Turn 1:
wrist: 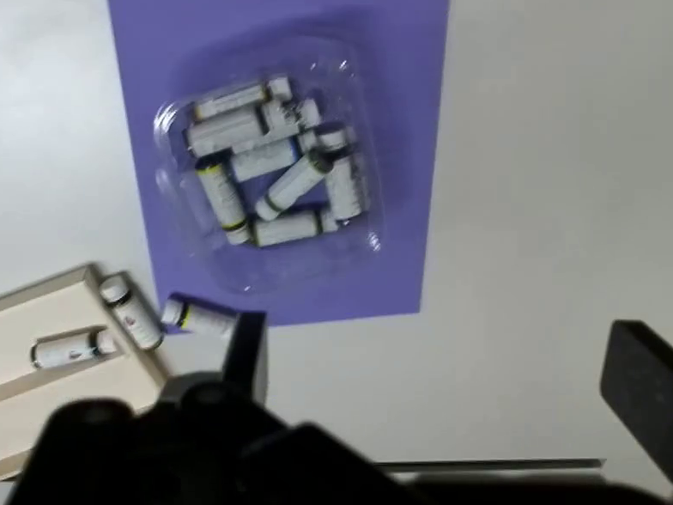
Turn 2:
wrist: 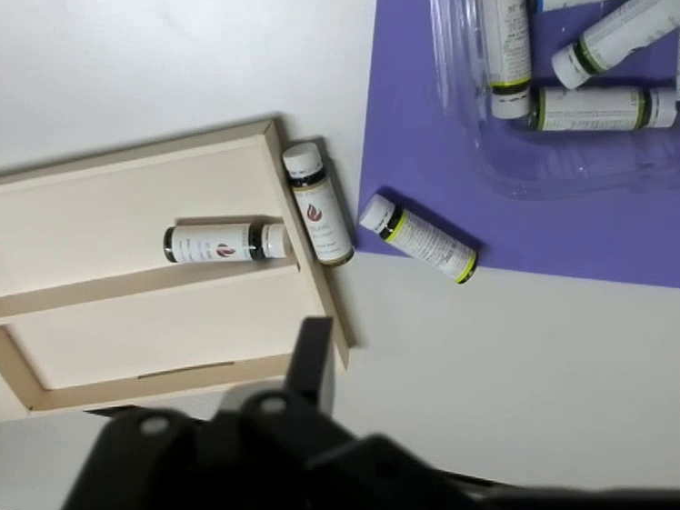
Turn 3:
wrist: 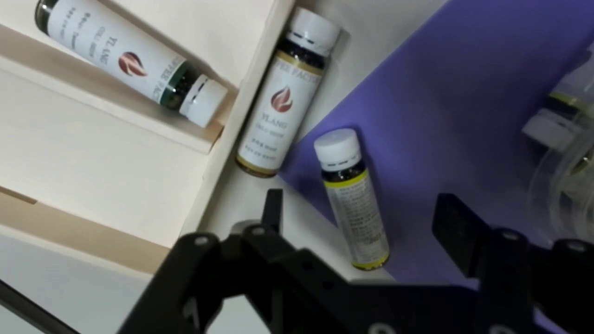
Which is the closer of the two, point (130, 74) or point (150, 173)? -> Point (130, 74).
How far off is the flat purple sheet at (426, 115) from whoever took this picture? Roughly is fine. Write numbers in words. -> One hundred seventy-five millimetres.
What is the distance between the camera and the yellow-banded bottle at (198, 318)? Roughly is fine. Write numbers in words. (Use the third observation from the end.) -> Five hundred eighty-four millimetres.
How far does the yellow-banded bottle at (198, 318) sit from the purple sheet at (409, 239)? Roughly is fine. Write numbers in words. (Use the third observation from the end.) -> Two hundred twelve millimetres.
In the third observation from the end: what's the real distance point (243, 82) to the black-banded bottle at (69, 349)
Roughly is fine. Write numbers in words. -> Two hundred ninety-four millimetres.
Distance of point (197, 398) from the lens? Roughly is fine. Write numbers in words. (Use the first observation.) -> One hundred twelve millimetres.
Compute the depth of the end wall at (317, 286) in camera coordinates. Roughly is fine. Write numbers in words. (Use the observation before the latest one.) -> Four hundred thirty-six millimetres.
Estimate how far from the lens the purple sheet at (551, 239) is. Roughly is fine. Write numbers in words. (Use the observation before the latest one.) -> Four hundred twenty-three millimetres.
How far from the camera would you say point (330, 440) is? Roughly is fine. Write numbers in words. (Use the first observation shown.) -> Ninety-five millimetres.
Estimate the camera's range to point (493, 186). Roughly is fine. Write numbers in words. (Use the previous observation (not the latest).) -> Four hundred six millimetres.
